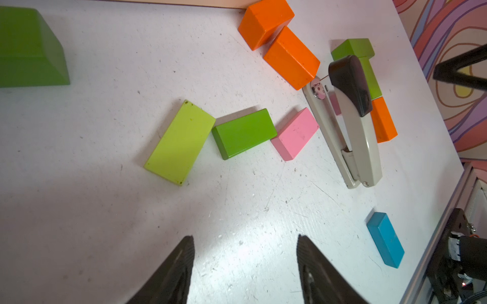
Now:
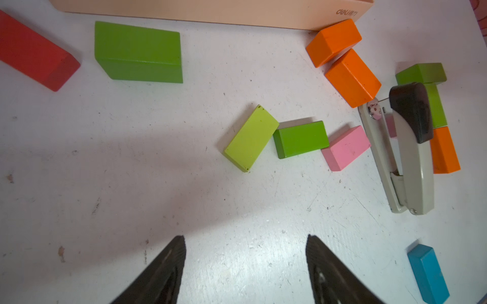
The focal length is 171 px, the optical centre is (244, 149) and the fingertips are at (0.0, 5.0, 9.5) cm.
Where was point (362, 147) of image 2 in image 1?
[311, 129]
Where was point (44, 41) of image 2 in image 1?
out of view
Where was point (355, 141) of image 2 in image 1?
[304, 125]
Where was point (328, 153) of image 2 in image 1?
[278, 142]
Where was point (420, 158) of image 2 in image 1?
[364, 131]
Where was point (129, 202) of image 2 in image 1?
out of view
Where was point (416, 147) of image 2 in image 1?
[359, 121]
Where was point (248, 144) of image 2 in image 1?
[178, 150]
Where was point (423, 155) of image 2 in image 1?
[366, 128]
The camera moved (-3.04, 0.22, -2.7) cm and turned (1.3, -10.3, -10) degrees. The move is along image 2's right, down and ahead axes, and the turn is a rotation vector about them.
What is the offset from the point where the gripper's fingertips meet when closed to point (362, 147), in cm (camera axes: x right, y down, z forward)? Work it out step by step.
Match in image 1: (311, 129)
Lens distortion: small, but non-square pixels can throw off triangulation
Depth by eye ≈ 20.6 cm
Right of the camera = (x − centre x) × depth ÷ focal length = (362 − 244) × 20.6 ÷ 171 = 14.2 cm
Down from the camera = (y − centre y) × depth ÷ focal length = (147 − 149) × 20.6 ÷ 171 = -0.2 cm
From the fingertips = (right, down, depth) − fingertips = (14.2, -0.2, 20.6) − (0.0, 5.0, 9.5) = (14.2, -5.2, 11.1) cm
Between the fingers? no
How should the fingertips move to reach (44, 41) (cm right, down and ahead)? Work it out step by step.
Match in image 1: out of view, so can't triangulate
Depth by eye ≈ 12.7 cm
Right of the camera ≈ -15.0 cm
Down from the camera ≈ -7.6 cm
From the fingertips = (right, down, depth) − fingertips = (-15.0, -7.6, 12.7) − (0.0, 5.0, 9.5) = (-15.0, -12.6, 3.2) cm
Between the fingers? no
